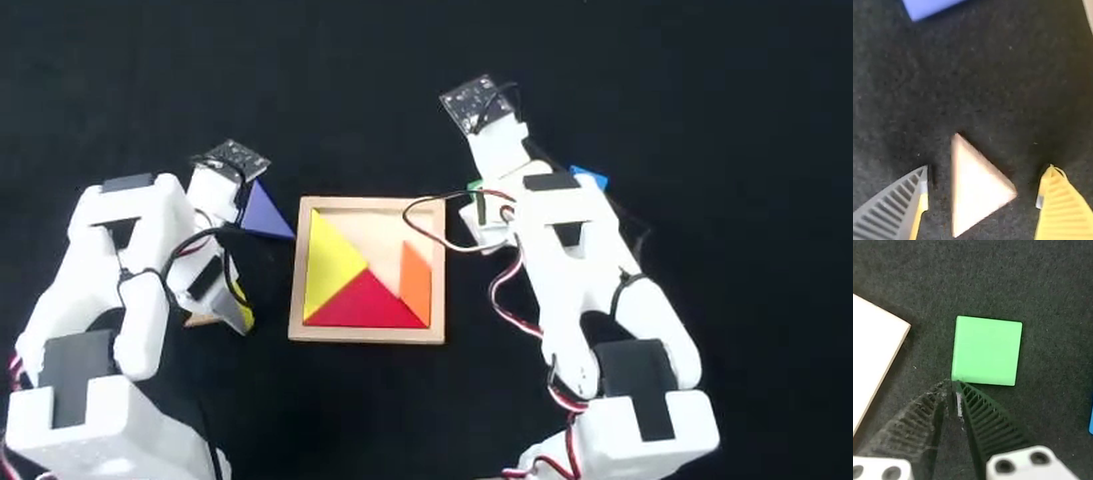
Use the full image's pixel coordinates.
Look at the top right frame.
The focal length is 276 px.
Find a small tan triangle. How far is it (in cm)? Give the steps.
Pixel: (977, 193)
Opposite edges: (951, 185), (1014, 185)
Size in the image = 1014 - 951 = 63 px
Actual size ~ 2.6 cm
Depth = focal length * actual size / size in the image = 276 * 2.6 / 63 = 11.4 cm
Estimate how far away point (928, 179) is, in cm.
11.2
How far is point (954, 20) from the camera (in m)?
0.09
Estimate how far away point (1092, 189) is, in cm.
12.2
